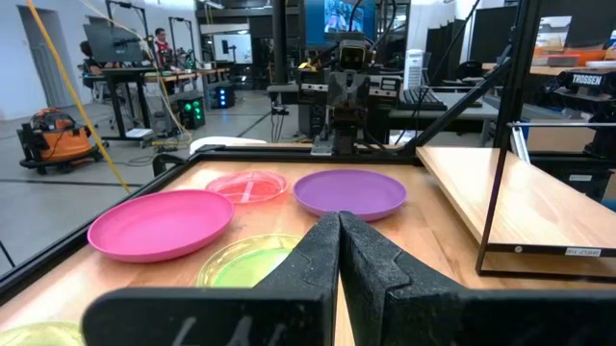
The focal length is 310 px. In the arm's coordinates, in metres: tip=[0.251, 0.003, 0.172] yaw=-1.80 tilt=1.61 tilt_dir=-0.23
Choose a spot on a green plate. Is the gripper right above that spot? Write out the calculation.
Green plate: pixel (244, 260)
Going straight down, the gripper lands: below the image
Offset right in the image ≈ -0.098 m
Offset up in the image ≈ 0.243 m
Image right, in the arm's axes = (cos(yaw), sin(yaw)) = (cos(-1.80), sin(-1.80)) = (-0.227, -0.974)
Image up, in the arm's axes = (-sin(yaw), cos(yaw)) = (0.974, -0.227)
Move = offset right * image right + offset up * image up = -0.098 * (-0.227, -0.974) + 0.243 * (0.974, -0.227) = (0.259, 0.040) m
Target = tip + move = (0.251, 0.003) + (0.259, 0.040) = (0.510, 0.043) m
Length of the move = sqrt(0.259^2 + 0.040^2) = 0.262 m
Lined up (within 0.02 m)? 0.262 >= 0.02, so no
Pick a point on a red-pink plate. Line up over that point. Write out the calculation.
Red-pink plate: pixel (166, 224)
Going straight down, the gripper lands: below the image
Offset right in the image ≈ -0.237 m
Offset up in the image ≈ 0.332 m
Image right, in the arm's axes = (cos(yaw), sin(yaw)) = (cos(-1.80), sin(-1.80)) = (-0.227, -0.974)
Image up, in the arm's axes = (-sin(yaw), cos(yaw)) = (0.974, -0.227)
Move = offset right * image right + offset up * image up = -0.237 * (-0.227, -0.974) + 0.332 * (0.974, -0.227) = (0.377, 0.155) m
Target = tip + move = (0.251, 0.003) + (0.377, 0.155) = (0.628, 0.158) m
Length of the move = sqrt(0.377^2 + 0.155^2) = 0.408 m
Lined up before moving (within 0.02 m)? 0.408 >= 0.02, so no
